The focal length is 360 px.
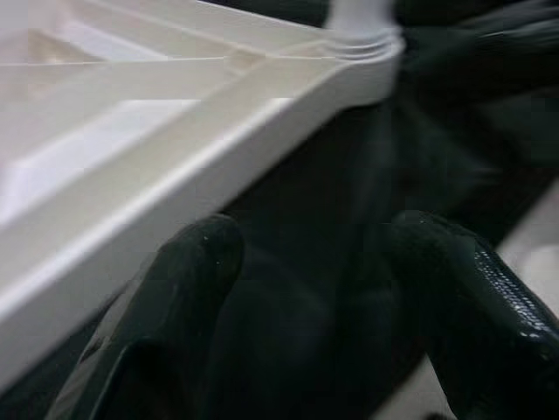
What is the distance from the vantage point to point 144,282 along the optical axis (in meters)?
0.065

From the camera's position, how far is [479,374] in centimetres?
6.3

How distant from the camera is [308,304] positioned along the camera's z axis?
169 millimetres

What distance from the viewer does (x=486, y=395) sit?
2.45 inches

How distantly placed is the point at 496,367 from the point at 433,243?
1.02 inches

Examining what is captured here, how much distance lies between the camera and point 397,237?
93 mm

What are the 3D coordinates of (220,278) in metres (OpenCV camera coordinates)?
(-0.014, 0.016, 0.082)

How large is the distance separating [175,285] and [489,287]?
0.056 meters

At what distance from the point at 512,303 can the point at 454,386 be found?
2.3 centimetres

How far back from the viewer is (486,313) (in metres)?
0.060

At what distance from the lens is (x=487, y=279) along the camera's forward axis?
64 millimetres

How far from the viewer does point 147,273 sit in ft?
0.223

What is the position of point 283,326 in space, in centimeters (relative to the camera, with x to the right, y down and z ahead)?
(0.1, 5.4, 16.3)

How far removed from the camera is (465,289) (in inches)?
2.55

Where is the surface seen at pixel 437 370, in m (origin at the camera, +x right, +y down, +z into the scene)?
(0.033, 0.035, 0.076)

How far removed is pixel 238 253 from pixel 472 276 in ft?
0.190
